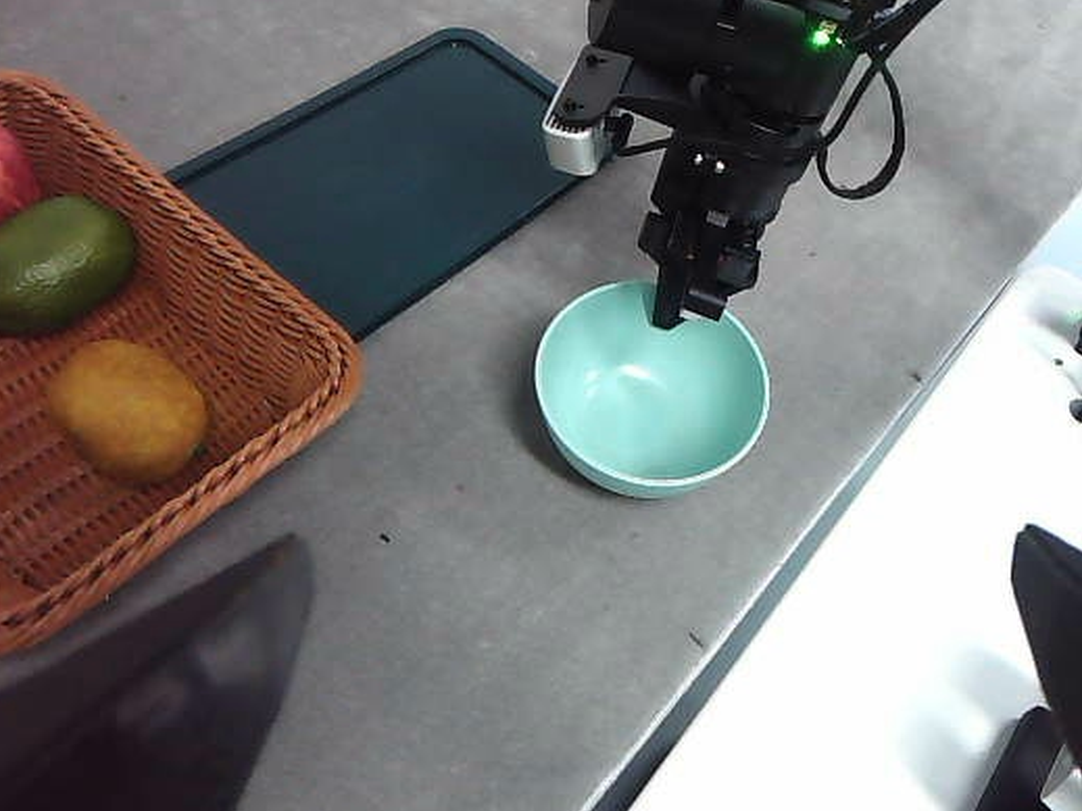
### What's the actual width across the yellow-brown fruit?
2.8 in or so.

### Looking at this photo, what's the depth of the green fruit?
Close to 17.9 in.

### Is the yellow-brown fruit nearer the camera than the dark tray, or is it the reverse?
It looks like the yellow-brown fruit is nearer.

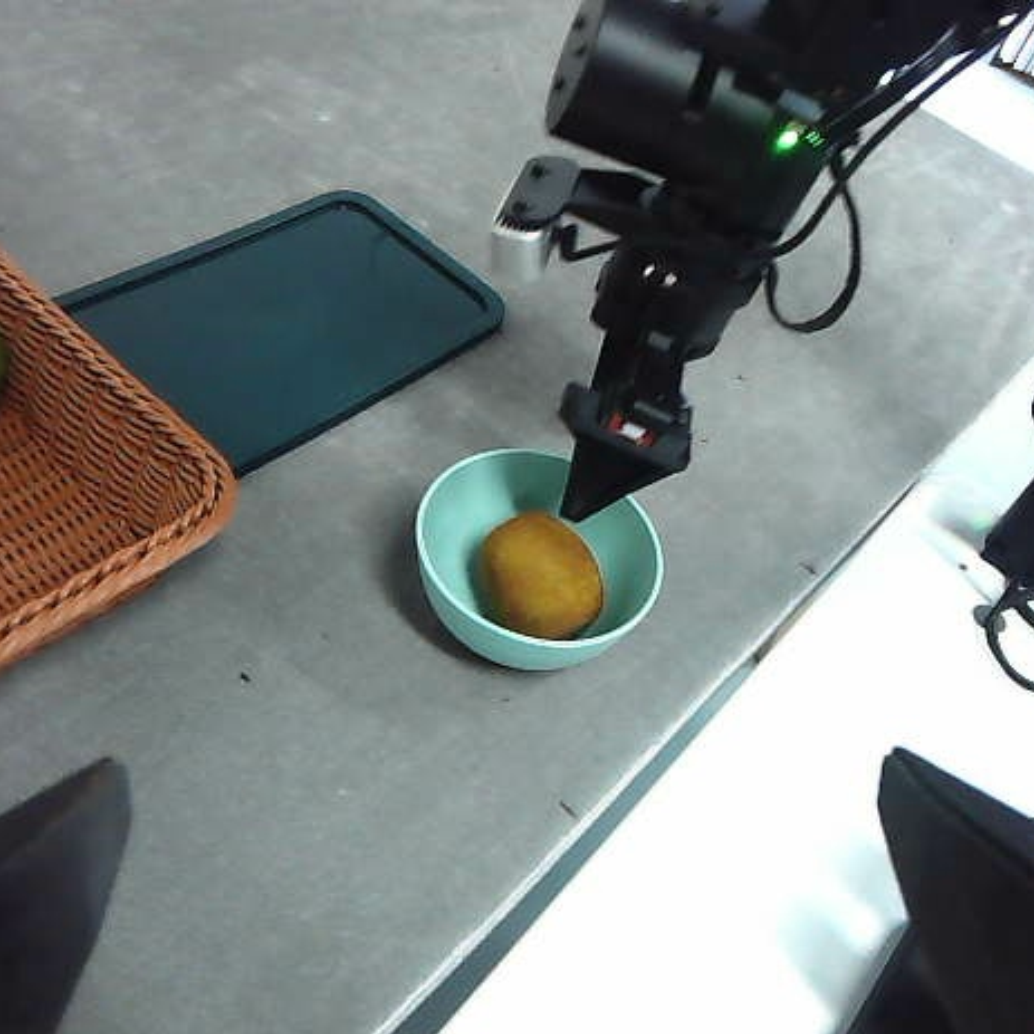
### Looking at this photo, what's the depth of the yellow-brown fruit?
Close to 18.9 in.

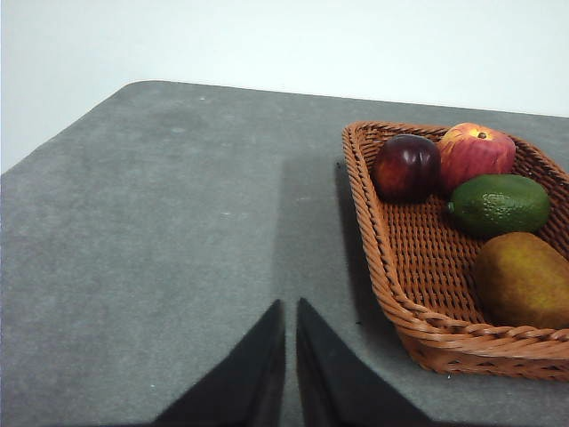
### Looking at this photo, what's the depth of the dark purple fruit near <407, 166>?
Close to 14.3 in.

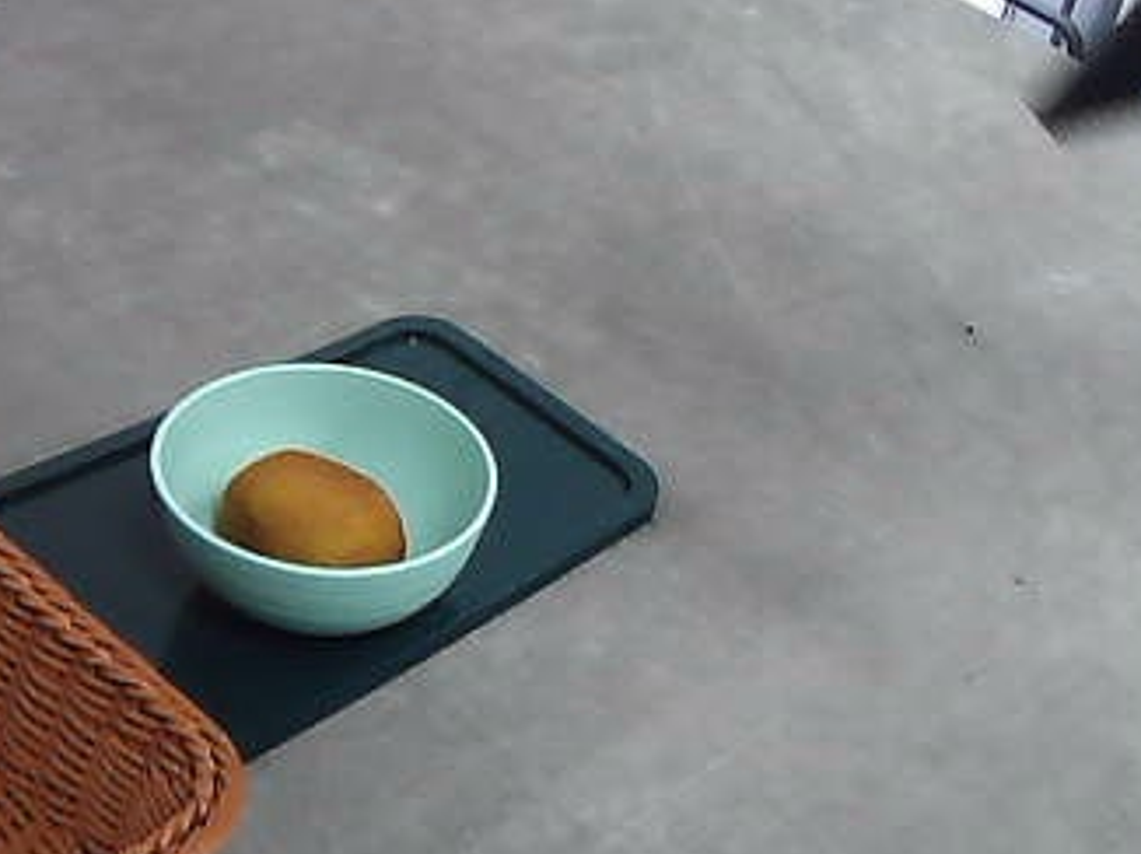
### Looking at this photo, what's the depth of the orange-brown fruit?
Close to 22.4 in.

